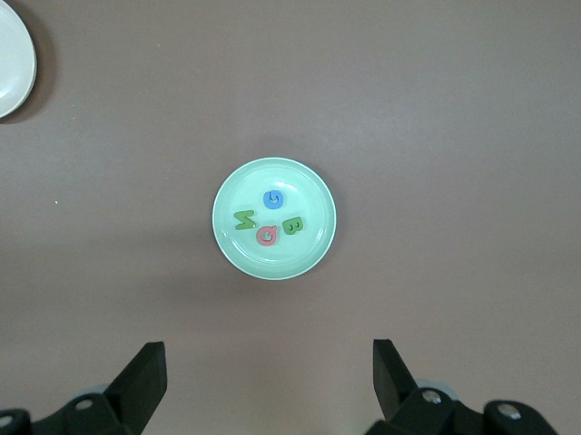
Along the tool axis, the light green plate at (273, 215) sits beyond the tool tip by forty-three centimetres.
